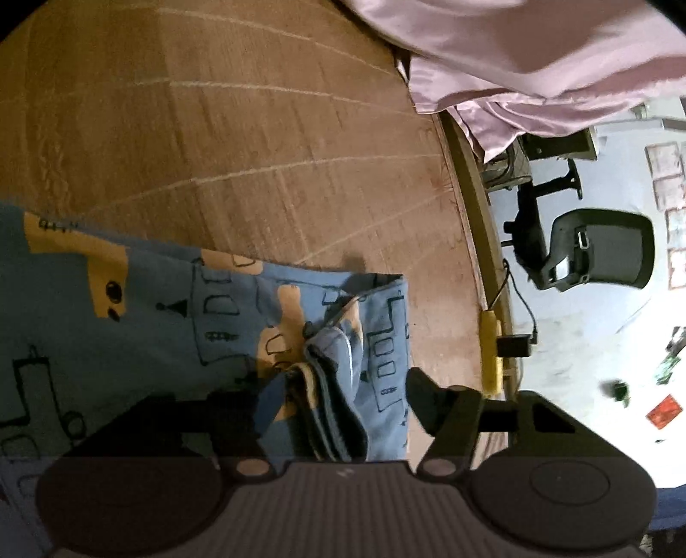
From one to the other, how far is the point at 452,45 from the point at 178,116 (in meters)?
0.357

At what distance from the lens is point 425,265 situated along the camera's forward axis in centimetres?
36.7

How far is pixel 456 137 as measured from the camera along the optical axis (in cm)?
52.9

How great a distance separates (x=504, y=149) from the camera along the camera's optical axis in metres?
0.556

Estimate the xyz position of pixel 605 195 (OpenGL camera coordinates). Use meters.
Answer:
(1.594, 0.622, -1.435)

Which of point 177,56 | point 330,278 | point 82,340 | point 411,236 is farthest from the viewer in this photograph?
point 411,236

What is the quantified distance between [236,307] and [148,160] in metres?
0.085

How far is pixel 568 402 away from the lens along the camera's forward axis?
2.029 meters

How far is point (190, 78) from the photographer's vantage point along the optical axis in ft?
0.436

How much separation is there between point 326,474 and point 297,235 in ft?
0.538

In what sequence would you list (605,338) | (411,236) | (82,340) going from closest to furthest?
(82,340) → (411,236) → (605,338)

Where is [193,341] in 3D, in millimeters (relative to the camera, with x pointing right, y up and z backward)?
(-69, -20, -130)

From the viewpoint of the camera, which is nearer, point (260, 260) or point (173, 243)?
point (173, 243)

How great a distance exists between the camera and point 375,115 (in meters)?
0.310

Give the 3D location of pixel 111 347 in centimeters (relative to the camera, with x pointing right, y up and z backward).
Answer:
(-9.3, -2.0, -9.8)

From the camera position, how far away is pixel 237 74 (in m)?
0.161

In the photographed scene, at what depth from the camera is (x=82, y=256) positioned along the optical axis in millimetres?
88

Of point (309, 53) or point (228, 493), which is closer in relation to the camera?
point (228, 493)

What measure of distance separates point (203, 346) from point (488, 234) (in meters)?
0.587

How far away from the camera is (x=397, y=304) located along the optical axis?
236 mm

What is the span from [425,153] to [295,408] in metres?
0.404

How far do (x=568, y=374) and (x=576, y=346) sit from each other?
25.3 cm

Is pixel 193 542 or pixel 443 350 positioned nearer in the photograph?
pixel 193 542
